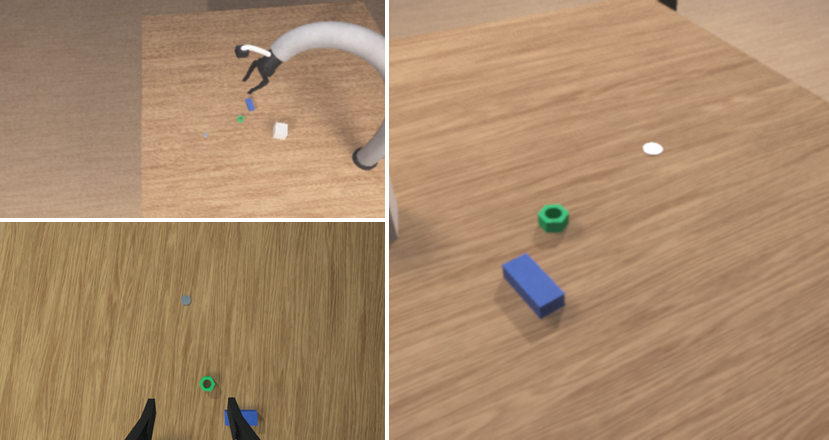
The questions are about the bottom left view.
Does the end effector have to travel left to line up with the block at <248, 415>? no
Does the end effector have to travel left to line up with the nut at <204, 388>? no
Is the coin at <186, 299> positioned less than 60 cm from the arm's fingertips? yes
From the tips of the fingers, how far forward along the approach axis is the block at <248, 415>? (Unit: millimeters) about 175 mm
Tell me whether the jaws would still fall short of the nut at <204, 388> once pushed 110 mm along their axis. yes
